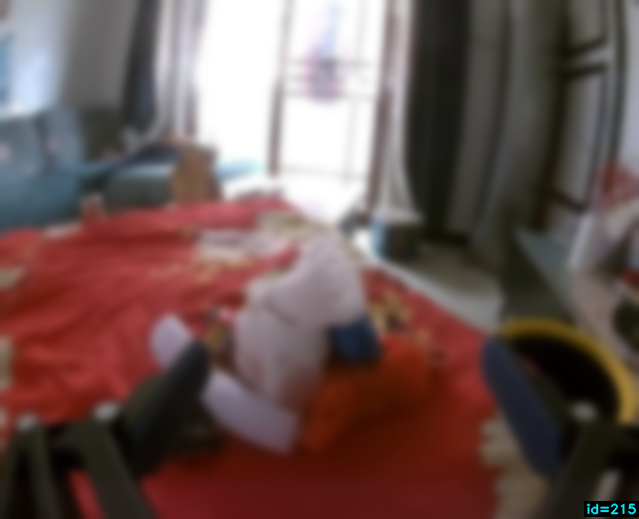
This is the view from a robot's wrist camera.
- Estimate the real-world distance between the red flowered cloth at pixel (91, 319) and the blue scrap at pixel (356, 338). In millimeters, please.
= 306
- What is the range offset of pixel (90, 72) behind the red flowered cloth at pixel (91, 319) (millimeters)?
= 1831
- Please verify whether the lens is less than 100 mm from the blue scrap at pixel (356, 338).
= no
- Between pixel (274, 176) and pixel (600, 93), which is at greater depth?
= pixel (274, 176)
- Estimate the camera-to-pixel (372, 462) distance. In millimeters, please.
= 201
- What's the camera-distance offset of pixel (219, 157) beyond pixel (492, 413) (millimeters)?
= 1936
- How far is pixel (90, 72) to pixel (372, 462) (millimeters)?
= 3477
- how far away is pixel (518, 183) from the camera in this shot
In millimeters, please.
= 1566
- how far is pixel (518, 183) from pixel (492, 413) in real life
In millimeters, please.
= 1738
